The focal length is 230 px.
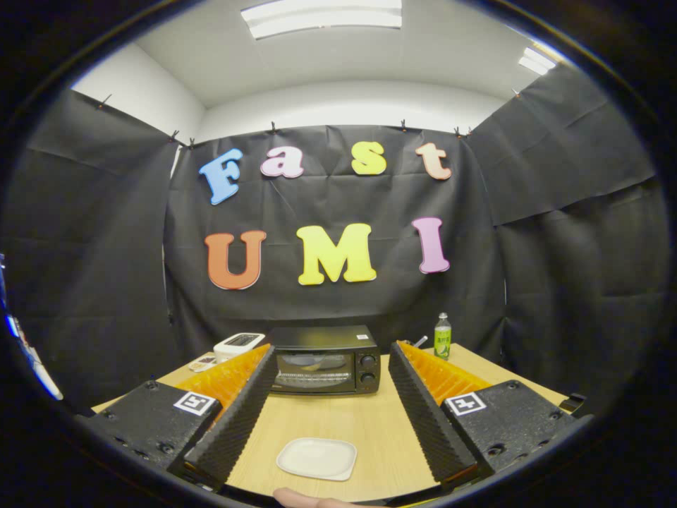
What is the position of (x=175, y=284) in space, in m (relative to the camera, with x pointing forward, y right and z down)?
(0.934, -0.814, 0.165)

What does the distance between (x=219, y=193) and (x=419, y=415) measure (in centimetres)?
129.3

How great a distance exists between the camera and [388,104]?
1604mm

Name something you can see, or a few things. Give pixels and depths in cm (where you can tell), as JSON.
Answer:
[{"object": "small white rounded rectangular plate", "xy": [317, 458]}, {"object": "light wooden table", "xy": [373, 416], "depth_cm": 39.9}, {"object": "green label", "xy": [442, 336], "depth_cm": 67.2}, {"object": "white slot toaster", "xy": [239, 344], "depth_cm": 61.1}]

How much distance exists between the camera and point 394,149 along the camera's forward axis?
1201mm

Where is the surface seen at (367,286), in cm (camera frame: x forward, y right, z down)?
(98.7, 12.4, 16.2)

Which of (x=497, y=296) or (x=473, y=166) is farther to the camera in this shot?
(x=473, y=166)

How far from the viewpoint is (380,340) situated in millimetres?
930

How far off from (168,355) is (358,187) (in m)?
1.374

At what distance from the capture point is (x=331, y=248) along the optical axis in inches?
41.11

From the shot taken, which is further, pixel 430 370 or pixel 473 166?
pixel 473 166

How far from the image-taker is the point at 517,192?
86.7 cm

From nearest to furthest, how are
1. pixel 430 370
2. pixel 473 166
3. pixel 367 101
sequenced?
1. pixel 430 370
2. pixel 473 166
3. pixel 367 101

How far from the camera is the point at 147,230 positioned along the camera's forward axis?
2.726 ft

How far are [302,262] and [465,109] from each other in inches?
90.52

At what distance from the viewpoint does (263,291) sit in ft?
3.156

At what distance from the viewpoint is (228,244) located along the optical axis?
1013mm

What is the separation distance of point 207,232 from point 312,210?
0.544 meters
